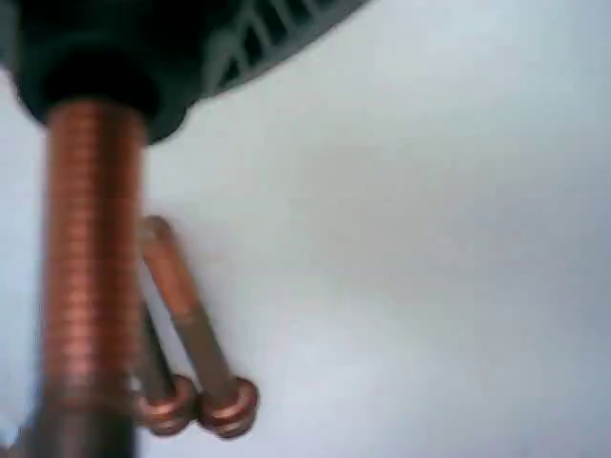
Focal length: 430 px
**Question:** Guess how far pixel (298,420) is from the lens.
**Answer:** 19.8 cm.

